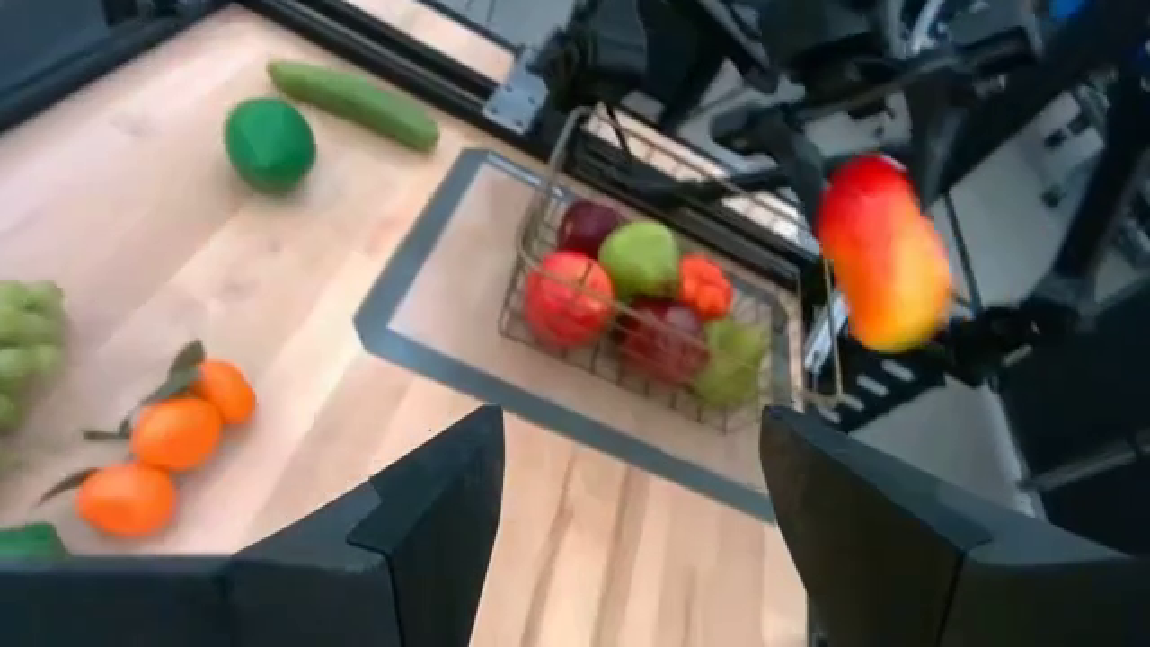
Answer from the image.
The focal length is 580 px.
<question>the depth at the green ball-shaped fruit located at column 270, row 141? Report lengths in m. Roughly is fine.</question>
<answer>0.45</answer>
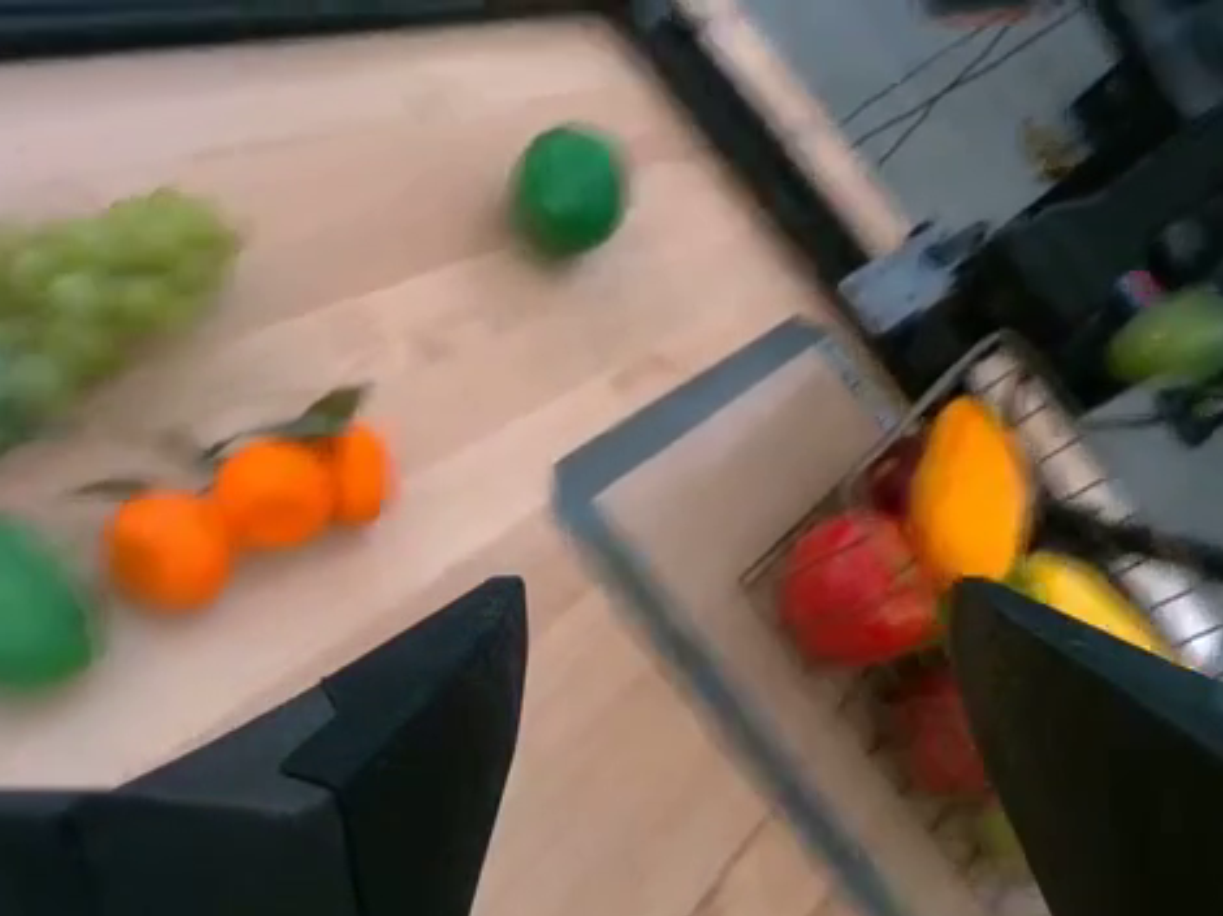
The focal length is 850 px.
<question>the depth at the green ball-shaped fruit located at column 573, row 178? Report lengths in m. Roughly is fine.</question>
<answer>0.46</answer>
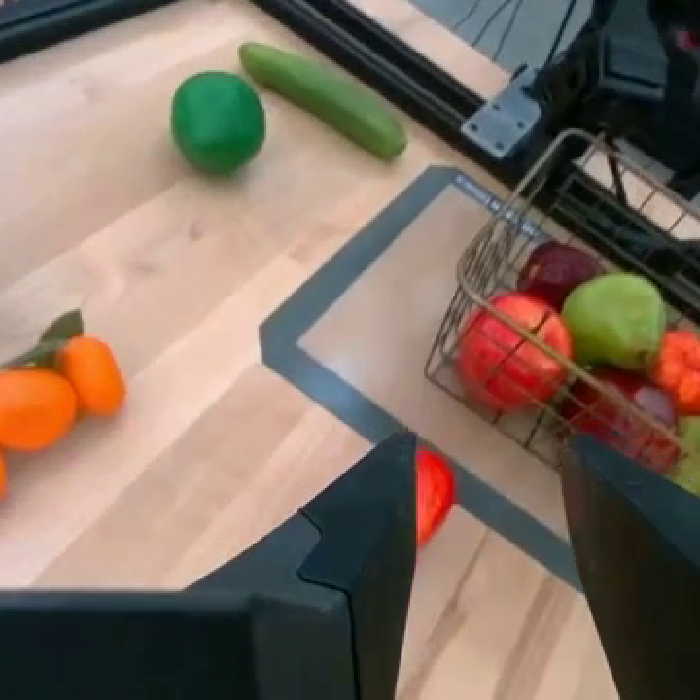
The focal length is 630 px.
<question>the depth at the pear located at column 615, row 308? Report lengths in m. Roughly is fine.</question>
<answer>0.43</answer>
